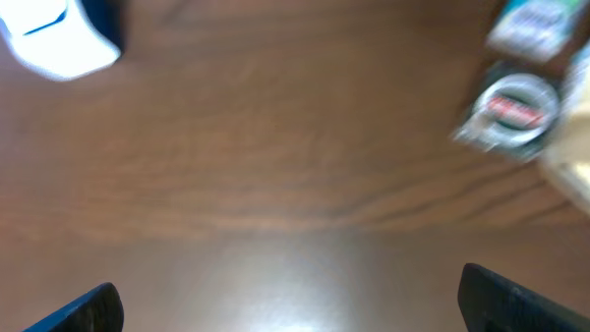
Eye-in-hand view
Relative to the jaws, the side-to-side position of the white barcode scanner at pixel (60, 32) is 21.8 cm to the left.
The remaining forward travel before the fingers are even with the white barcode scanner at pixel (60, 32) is 28.1 cm.
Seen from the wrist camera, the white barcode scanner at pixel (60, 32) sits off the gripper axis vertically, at 7.2 cm up.
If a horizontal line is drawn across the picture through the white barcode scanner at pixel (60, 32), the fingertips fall below it.
